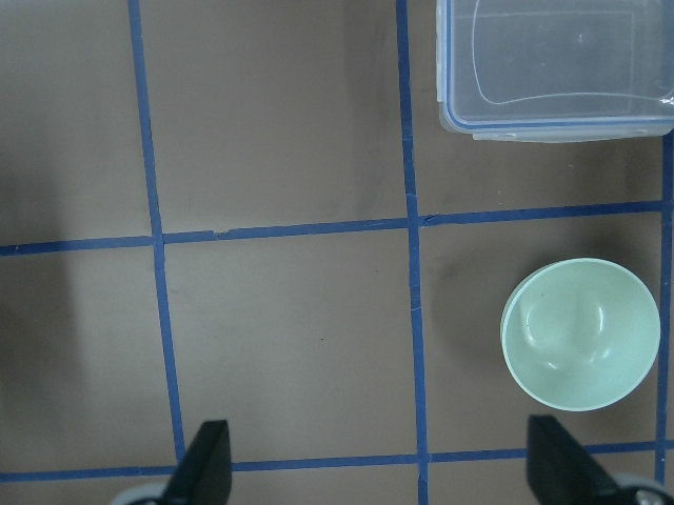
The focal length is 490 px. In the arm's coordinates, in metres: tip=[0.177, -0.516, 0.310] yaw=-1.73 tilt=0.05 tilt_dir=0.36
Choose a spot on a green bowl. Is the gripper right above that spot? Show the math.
Green bowl: pixel (581, 320)
Where the gripper would land: (361, 291)
Gap right in the image ≈ 0.209 m
Gap up in the image ≈ -0.031 m
Image right, in the arm's axes = (cos(yaw), sin(yaw)) = (cos(-1.73), sin(-1.73)) = (-0.159, -0.987)
Image up, in the arm's axes = (-sin(yaw), cos(yaw)) = (0.987, -0.159)
Move = gap right × image right + gap up × image up = 0.209 × (-0.159, -0.987) + (-0.031) × (0.987, -0.159) = (-0.064, -0.201) m
New position = tip + move = (0.177, -0.516) + (-0.064, -0.201) = (0.113, -0.717) m
Length of the move = √((-0.064)² + (-0.201)²) = 0.211 m
Lined up (within 0.02 m)? 0.211 ≥ 0.02, so no
